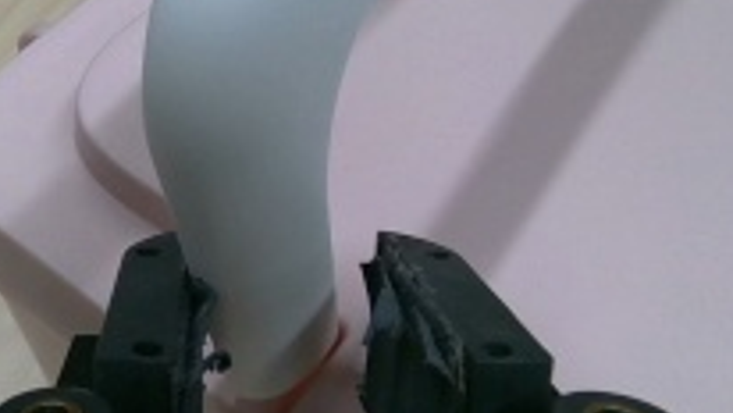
What distance is the handle at (x=250, y=101) from the camera at, in m? 0.074 m
Depth reading at the point at (x=101, y=233), in m? 0.141 m
Would you say the point at (x=457, y=158) lies more than 0.39 m from where the camera is? Reply YES or NO. NO
Which is farther from the spot the photo was taken from, the point at (x=471, y=364) or the point at (x=314, y=354)? The point at (x=314, y=354)
How far from the camera would you say the point at (x=254, y=329) is, in m? 0.095 m
What's the camera's distance to the point at (x=314, y=158), in m? 0.082 m
Checking: how far is the point at (x=129, y=297) from my camera right now, in m? 0.084 m
